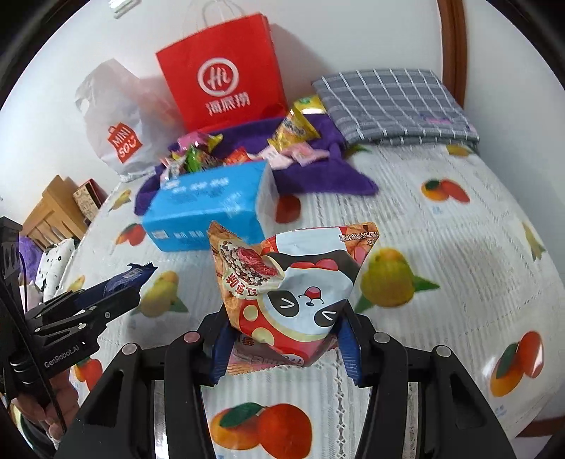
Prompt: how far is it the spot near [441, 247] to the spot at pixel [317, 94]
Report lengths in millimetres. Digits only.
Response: 385

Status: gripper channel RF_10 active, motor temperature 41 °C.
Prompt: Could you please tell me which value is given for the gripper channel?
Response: RF_10

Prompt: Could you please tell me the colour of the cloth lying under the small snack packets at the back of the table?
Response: Purple

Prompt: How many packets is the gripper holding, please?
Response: The gripper is holding one packet.

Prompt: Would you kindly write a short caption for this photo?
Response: A black gripper holds a colourful snack packet above a table with a fruit-patterned tablecloth.

